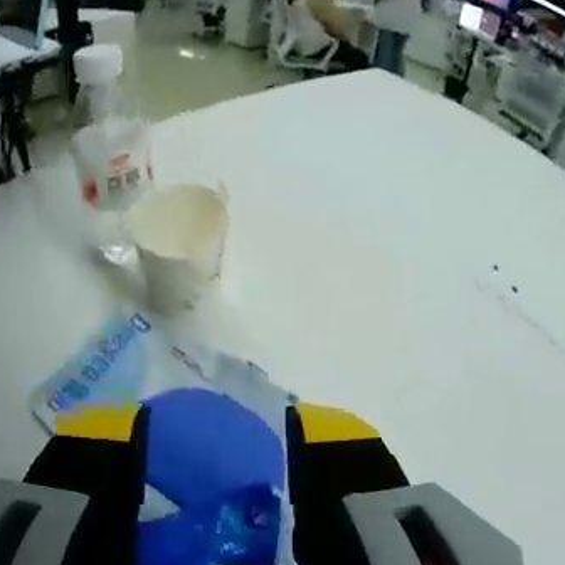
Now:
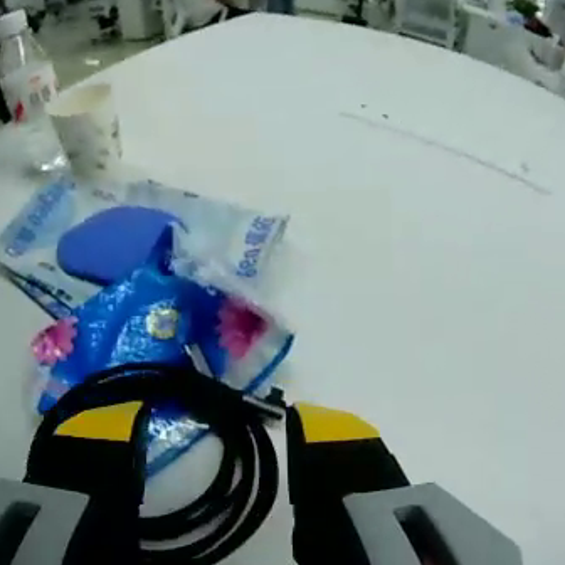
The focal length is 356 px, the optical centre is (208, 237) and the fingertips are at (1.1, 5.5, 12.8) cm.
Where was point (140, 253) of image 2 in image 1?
[225, 480]
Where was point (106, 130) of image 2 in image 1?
[206, 273]
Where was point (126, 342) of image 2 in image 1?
out of view
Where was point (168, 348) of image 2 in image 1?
out of view
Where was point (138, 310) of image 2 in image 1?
[210, 559]
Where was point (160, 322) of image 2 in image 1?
out of view
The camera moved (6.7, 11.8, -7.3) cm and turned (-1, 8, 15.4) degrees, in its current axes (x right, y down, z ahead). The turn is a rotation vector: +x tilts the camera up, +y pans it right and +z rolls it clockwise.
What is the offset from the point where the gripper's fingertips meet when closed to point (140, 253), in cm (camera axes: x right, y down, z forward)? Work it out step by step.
Same point in image 1: (225, 480)
Lens distortion: too large to triangulate
Depth ≈ 24.6 cm
Right of the camera = (x - centre x) × depth / focal length = (140 - 208) × 24.6 / 356 = -4.7 cm
Down from the camera = (y - centre y) × depth / focal length = (253 - 237) × 24.6 / 356 = 1.1 cm
From the fingertips = (right, down, depth) - fingertips = (-4.7, 1.1, 24.6) - (1.1, 5.5, 12.8) = (-5.8, -4.4, 11.8) cm
Between the fingers? no
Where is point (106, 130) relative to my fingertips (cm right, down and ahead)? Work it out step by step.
Same point in image 1: (206, 273)
Lens distortion: small
Without the rotation = (206, 273) rotated by (1, -8, -15.4) degrees = (166, 273)
Parallax in y = 273 - 130 = 143 px
Pixels from centre = 273 - 237 = 36 px
Depth = (focal length × move down - pixels from centre × move ahead) / parallax = (356 × 11.8 - 36 × (-7.3)) / 143 = (4200.8 - (-262.8)) / 143 = 4463.6 / 143 = 31.2 cm
Right of the camera ≈ -9.5 cm
Down from the camera ≈ -10.0 cm
From the fingertips = (right, down, depth) - fingertips = (-9.5, -10.0, 31.2) - (1.1, 5.5, 12.8) = (-10.6, -15.5, 18.4) cm
Between the fingers? no
